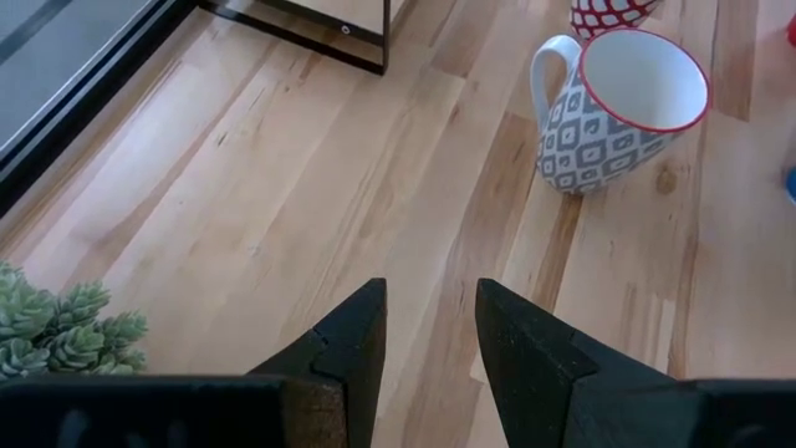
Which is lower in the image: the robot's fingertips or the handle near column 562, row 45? The robot's fingertips.
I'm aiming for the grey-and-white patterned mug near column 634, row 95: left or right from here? Right.
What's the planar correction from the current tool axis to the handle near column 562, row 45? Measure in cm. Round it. 10 cm right / 8 cm up.
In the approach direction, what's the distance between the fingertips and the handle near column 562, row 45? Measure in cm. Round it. About 20 cm.
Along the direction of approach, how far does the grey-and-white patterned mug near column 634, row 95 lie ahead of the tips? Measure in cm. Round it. About 21 cm.
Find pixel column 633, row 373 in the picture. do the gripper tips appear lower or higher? Higher.
